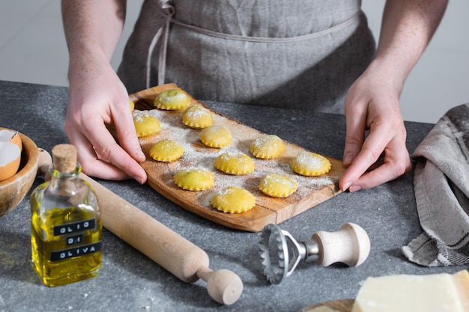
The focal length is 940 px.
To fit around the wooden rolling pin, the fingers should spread 4 centimetres.
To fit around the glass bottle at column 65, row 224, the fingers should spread 8 centimetres.
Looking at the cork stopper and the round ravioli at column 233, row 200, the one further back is the round ravioli.
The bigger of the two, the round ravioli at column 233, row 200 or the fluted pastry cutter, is the fluted pastry cutter.
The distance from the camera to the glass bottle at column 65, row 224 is 105 centimetres.
